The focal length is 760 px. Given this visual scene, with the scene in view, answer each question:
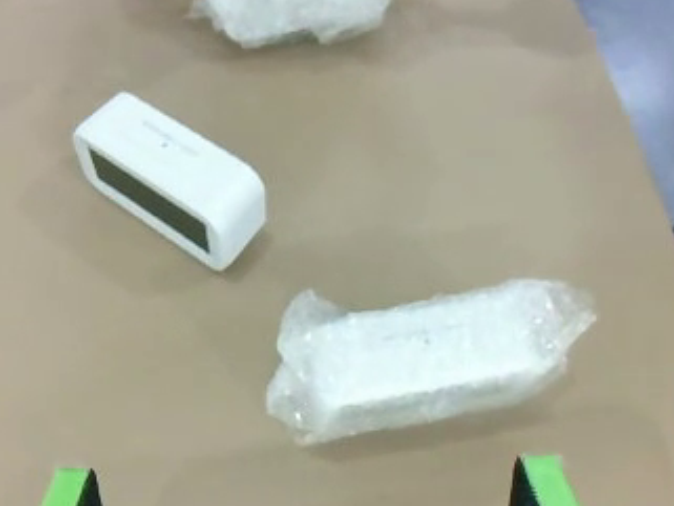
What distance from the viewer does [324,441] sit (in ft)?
1.548

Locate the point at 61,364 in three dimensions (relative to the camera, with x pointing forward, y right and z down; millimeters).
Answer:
(489, -184, 75)

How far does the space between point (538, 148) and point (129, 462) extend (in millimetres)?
386

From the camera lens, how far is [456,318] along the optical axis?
433 mm

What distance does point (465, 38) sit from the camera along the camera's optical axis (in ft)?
2.123

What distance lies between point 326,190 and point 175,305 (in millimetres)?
141

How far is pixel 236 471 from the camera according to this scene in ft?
1.514

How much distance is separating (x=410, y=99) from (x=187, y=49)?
0.633ft

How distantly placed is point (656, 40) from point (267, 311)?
1.811m

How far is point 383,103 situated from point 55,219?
271 millimetres

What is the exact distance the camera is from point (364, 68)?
0.624 m

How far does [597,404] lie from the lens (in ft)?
1.613

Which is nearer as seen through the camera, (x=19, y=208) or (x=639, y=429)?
(x=639, y=429)

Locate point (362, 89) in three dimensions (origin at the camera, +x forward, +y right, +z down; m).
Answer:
(0.614, 0.021, -0.133)

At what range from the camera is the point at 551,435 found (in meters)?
0.480

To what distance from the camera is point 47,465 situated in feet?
1.495

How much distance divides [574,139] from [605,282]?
129mm

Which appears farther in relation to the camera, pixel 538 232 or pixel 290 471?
pixel 538 232

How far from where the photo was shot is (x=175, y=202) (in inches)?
18.90

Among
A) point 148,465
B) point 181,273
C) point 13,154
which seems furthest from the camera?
point 13,154

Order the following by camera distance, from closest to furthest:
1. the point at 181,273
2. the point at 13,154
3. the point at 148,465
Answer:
the point at 148,465, the point at 181,273, the point at 13,154

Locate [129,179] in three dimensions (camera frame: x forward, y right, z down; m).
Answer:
(0.498, -0.138, -0.049)

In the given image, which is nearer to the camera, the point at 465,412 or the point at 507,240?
the point at 465,412
